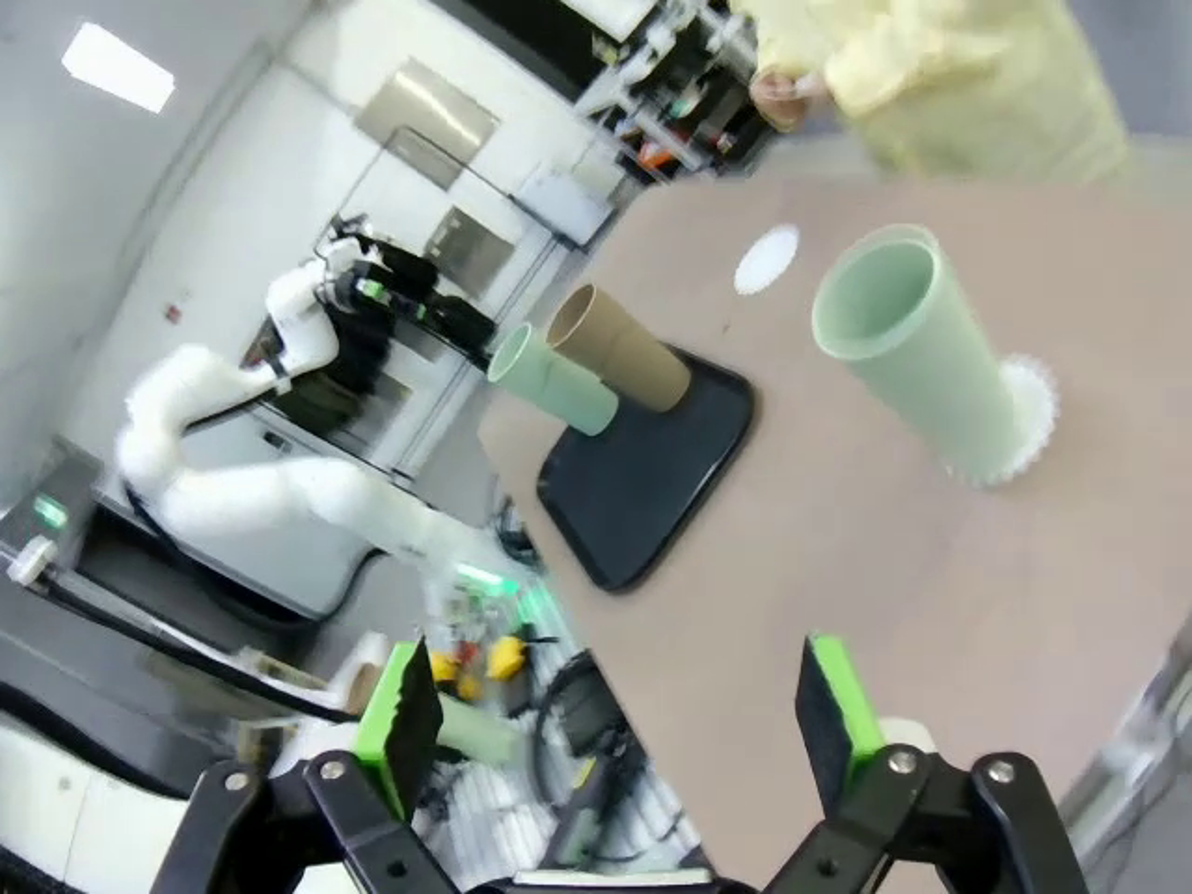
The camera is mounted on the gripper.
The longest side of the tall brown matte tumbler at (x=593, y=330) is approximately 0.17 m.
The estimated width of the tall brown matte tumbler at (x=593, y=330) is 0.07 m.
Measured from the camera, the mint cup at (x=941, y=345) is 0.32 m away.
